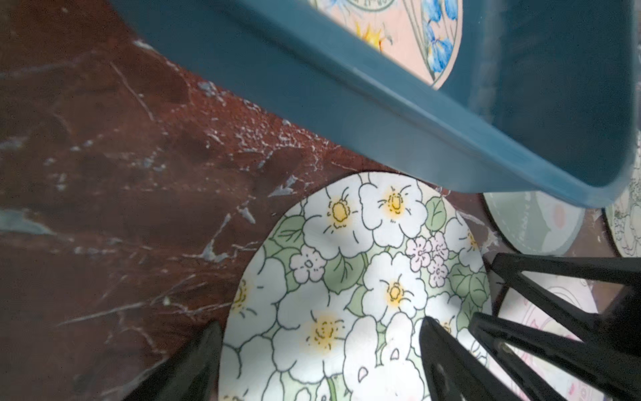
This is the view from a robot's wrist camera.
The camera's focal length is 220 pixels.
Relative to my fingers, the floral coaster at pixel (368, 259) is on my right.
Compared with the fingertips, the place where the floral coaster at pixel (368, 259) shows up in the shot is higher.
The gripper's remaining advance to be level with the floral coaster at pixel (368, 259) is 1.5 in.
